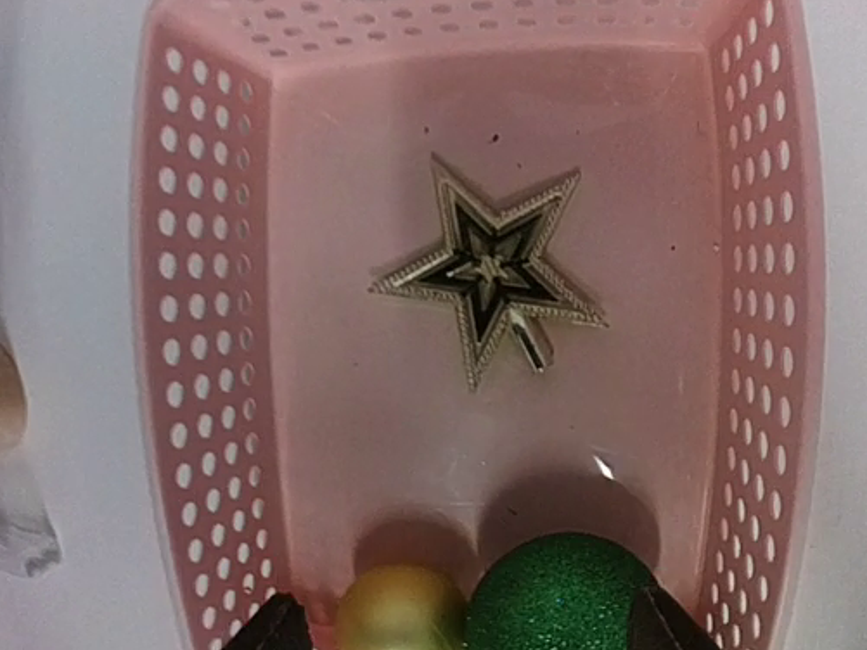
If the robot picked up the green ball seen at (559, 628), it would carry it to the gold ball seen at (402, 628) by moving it to the left in the frame.
direction to move the pink basket seen at (208, 253) to reach the star, left or right: right
Gripper direction (vertical, image) to get away from the gold ball seen at (402, 628): up.
Vertical direction of the pink basket seen at (208, 253) from the gold ball seen at (402, 628) in the frame: up
Gripper direction (vertical, image) to get away from the green ball seen at (559, 628): up.
Vertical direction in the photo, the green ball seen at (559, 628) to the star: up.
